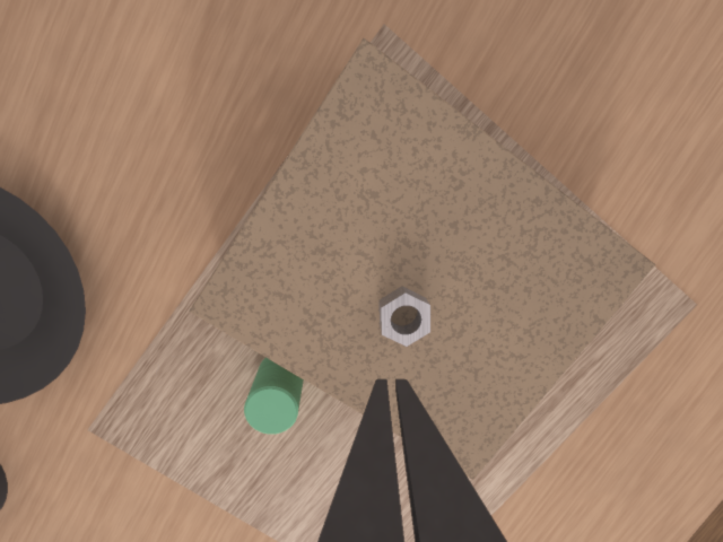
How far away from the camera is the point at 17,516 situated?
35.1 cm

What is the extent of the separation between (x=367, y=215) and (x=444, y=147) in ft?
0.169

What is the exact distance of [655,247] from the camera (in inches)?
12.72

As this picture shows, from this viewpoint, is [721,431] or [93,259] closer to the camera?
[93,259]

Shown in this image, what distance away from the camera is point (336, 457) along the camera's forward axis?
0.351m

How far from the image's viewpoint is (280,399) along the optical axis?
0.278m

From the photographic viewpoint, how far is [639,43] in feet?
0.948

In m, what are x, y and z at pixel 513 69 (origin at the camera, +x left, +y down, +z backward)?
(-0.099, -0.131, -0.289)

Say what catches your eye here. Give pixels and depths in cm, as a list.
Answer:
- box (428,235): 23.5 cm
- cylinder (273,399): 27.8 cm
- nut (415,325): 23.9 cm

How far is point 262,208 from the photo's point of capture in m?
0.227

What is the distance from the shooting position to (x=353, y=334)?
24.6 cm

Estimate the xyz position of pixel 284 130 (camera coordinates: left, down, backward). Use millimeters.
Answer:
(51, -92, -291)

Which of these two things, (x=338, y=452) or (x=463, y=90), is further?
(x=338, y=452)

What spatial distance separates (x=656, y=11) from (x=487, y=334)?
237 mm

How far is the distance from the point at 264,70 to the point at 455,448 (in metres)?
0.263

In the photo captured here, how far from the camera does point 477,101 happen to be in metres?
0.293

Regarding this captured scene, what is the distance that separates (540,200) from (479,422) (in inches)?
5.23

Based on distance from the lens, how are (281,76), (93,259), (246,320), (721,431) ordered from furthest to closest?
(721,431)
(93,259)
(281,76)
(246,320)
